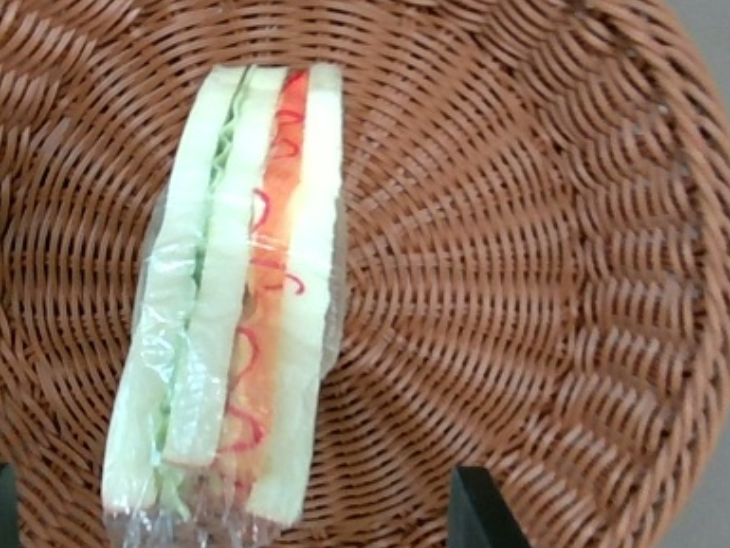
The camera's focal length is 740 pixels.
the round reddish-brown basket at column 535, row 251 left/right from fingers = 10.3cm right
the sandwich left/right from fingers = 0.4cm left
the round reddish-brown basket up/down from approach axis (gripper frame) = 3.0cm up
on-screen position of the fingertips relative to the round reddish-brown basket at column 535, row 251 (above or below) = below
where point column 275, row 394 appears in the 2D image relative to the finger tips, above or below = above
